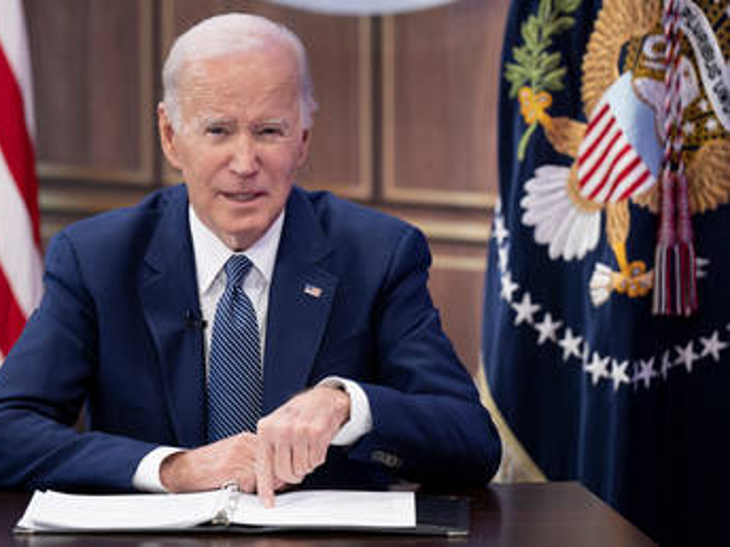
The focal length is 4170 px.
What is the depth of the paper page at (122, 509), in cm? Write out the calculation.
Edges: (23, 512), (220, 510)
Actual size ≈ 20.0 cm
Size in pixels = sqrt((220 - 23)^2 + (512 - 510)^2) = 197 px
Depth = focal length * actual size / size in pixels = 4170 * 20.0 / 197 = 423.4 cm
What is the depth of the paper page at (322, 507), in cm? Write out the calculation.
Edges: (229, 509), (415, 509)
Actual size ≈ 18.9 cm
Size in pixels = 415 - 229 = 186 px
Depth = focal length * actual size / size in pixels = 4170 * 18.9 / 186 = 423.7 cm
